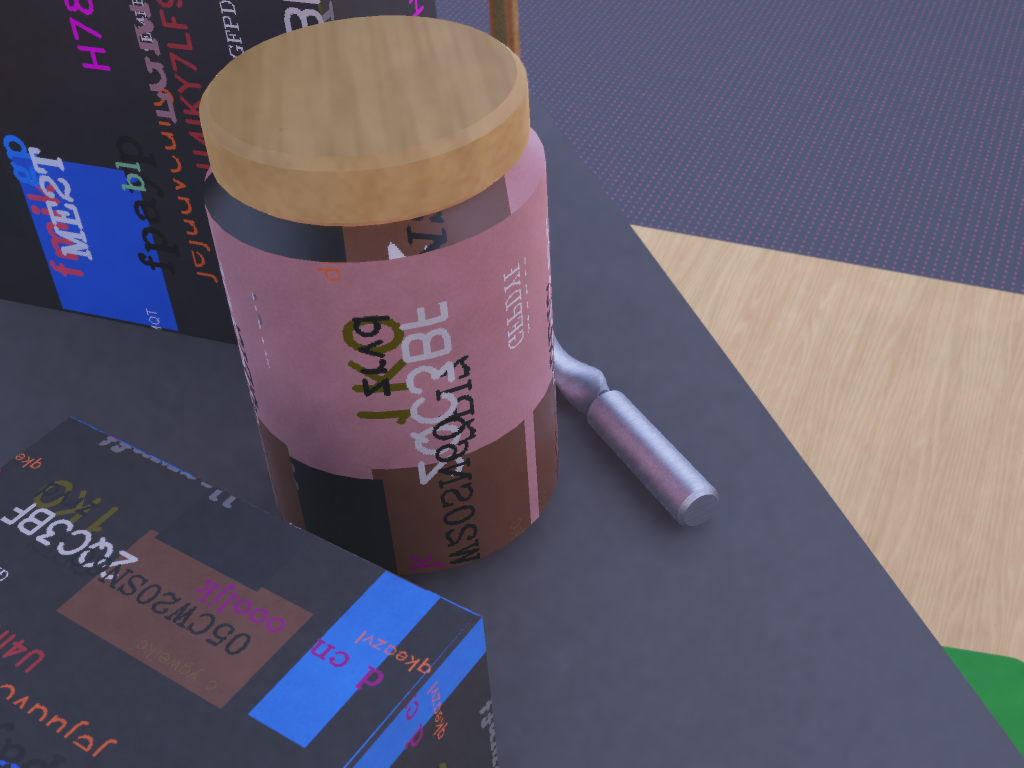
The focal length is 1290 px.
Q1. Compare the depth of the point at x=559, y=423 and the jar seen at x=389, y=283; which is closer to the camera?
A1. The jar seen at x=389, y=283

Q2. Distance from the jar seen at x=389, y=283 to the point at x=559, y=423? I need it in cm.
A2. Roughly 11.0 cm

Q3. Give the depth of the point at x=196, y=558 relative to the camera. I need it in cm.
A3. Roughly 23.0 cm

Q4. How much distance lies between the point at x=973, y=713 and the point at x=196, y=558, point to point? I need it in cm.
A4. Roughly 16.2 cm

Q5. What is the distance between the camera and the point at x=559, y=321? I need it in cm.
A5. Roughly 38.2 cm

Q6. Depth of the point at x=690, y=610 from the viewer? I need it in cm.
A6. Roughly 29.4 cm

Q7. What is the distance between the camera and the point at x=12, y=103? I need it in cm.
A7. Roughly 35.2 cm

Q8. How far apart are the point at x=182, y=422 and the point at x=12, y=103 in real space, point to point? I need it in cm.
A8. Roughly 9.9 cm

